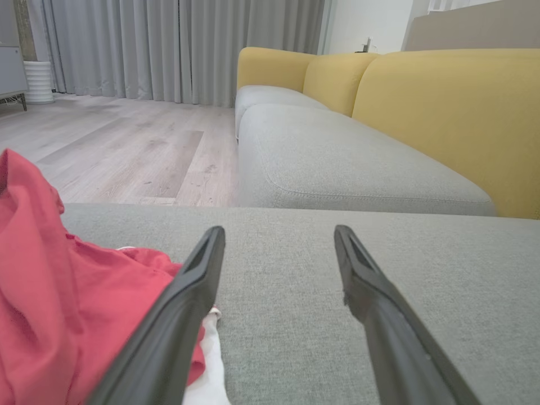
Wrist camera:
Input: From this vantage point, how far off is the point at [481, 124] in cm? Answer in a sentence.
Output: The point at [481, 124] lies at roughly 70.8 cm from the camera.
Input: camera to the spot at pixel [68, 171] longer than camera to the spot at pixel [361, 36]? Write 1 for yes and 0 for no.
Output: 0
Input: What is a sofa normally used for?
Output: A sofa is normally used for sitting or lounging on.
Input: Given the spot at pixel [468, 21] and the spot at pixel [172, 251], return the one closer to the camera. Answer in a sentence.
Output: Of the two, the spot at pixel [468, 21] and the spot at pixel [172, 251], the one nearest the camera is the spot at pixel [172, 251].
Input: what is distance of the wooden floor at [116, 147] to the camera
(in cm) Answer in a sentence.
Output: The camera sees the wooden floor at [116, 147] at a depth of 169.5 cm.
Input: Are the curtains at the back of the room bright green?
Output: No, they are grey.
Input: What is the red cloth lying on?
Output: The red cloth is lying on the grey fabric surface of the sofa.
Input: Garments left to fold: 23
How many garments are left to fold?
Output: There are 23 garments left to fold.
